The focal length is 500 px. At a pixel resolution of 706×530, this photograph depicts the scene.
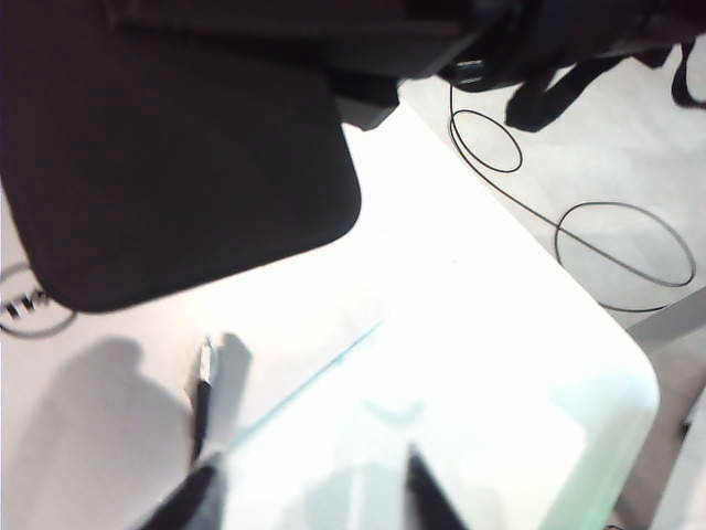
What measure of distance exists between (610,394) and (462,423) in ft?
0.464

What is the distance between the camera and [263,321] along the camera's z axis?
0.287 metres

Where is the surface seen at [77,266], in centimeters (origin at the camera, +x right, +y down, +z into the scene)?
(-6.1, 0.0, 10.9)

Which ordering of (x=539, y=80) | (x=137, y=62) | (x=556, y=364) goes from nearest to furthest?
(x=137, y=62)
(x=539, y=80)
(x=556, y=364)

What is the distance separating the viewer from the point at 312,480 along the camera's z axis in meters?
0.272

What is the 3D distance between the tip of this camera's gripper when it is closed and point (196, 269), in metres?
0.052

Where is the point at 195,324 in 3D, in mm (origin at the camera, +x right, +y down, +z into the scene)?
(-90, 31, 270)

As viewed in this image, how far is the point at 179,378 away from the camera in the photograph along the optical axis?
25.3 cm

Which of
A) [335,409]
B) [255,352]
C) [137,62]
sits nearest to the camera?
[137,62]

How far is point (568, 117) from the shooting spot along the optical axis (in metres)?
2.049

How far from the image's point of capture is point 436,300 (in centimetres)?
37.3

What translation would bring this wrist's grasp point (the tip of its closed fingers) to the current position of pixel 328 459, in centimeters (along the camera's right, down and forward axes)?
(-1.0, 7.0, 18.6)

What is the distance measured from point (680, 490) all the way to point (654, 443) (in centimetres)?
118.9

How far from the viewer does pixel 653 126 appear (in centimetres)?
233.8

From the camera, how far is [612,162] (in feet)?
6.567

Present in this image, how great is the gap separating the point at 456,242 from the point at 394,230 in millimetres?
57

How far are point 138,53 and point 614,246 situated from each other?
1.844 meters

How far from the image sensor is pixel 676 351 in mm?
1524

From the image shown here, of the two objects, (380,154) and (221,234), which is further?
(380,154)

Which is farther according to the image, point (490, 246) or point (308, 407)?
point (490, 246)

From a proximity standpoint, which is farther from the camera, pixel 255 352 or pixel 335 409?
pixel 335 409

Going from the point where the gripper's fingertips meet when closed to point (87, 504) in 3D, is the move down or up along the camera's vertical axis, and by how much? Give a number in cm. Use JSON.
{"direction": "down", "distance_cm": 6.3}

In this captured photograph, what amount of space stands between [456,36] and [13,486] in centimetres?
23.6

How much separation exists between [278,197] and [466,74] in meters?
0.074

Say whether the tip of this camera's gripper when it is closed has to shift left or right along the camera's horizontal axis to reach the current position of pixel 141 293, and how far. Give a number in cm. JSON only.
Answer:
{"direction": "left", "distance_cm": 4.1}

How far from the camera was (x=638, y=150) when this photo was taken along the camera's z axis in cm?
214.3

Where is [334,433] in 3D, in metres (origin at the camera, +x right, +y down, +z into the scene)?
(-0.016, 0.096, 0.290)
